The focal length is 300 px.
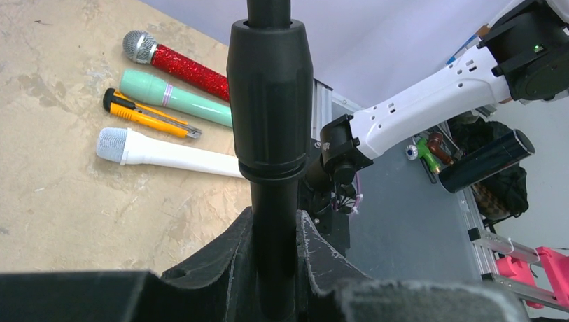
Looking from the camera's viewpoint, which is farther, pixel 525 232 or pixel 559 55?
pixel 525 232

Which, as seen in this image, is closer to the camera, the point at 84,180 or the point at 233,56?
the point at 233,56

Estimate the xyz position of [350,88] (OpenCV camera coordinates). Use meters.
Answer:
(0.168, -0.184, 0.763)

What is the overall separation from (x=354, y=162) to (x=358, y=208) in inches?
6.86

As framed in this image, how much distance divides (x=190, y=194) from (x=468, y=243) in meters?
0.67

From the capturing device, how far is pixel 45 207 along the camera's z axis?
0.35m

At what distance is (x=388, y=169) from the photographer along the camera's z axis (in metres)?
0.71

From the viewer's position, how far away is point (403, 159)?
2.519ft

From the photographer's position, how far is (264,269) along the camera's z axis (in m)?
0.10

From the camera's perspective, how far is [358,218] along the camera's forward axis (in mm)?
578

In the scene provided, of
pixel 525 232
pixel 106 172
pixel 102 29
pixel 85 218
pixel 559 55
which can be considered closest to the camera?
pixel 559 55

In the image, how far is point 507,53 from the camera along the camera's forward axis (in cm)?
33.3

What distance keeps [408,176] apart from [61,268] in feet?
2.26

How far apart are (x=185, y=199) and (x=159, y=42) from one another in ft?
1.04

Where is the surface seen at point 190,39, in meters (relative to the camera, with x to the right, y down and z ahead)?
(-0.189, -0.243, 0.610)

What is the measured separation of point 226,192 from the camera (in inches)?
18.66

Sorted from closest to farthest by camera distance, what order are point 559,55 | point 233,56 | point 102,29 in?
1. point 233,56
2. point 559,55
3. point 102,29

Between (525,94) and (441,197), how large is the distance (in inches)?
19.32

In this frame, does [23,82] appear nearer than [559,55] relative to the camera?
No

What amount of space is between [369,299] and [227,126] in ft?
1.71

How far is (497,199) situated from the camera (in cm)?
122.0

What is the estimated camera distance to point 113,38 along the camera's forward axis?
51.7 cm

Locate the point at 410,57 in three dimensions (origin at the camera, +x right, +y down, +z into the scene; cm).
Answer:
(28.8, -23.7, 67.9)
